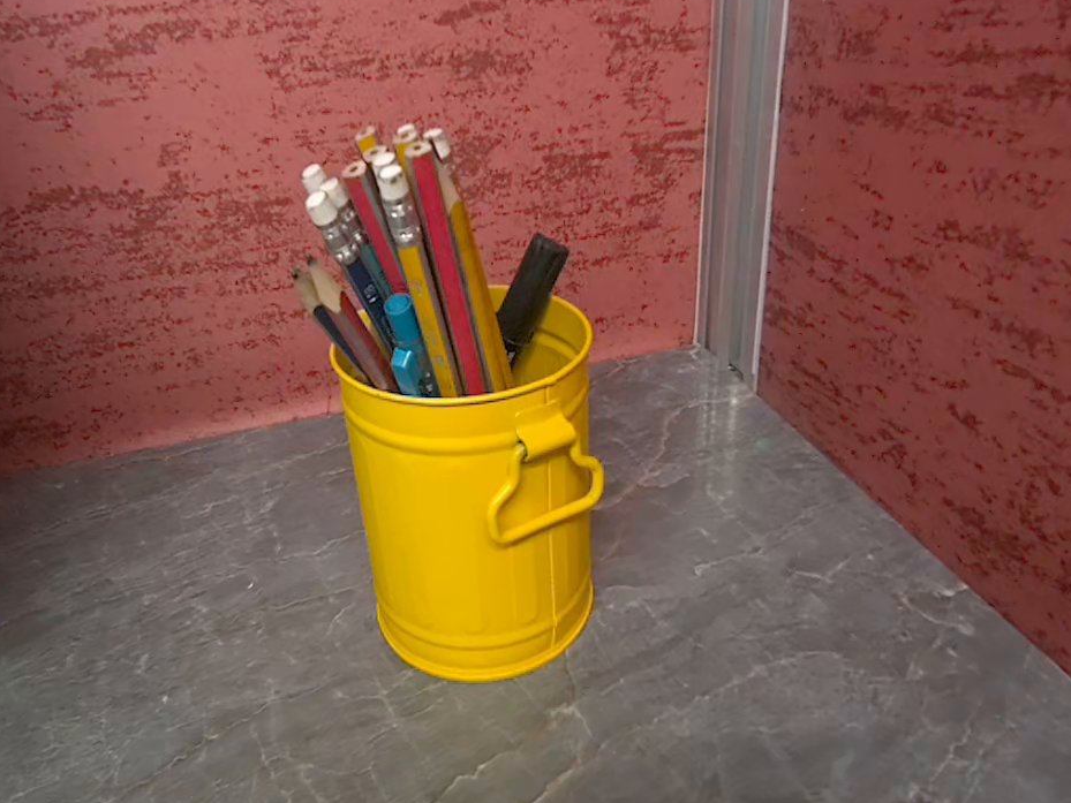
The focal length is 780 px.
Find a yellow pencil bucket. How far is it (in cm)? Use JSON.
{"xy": [479, 477], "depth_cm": 25.0}
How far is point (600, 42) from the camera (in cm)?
45.4
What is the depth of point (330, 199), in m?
0.203
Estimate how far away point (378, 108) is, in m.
0.438
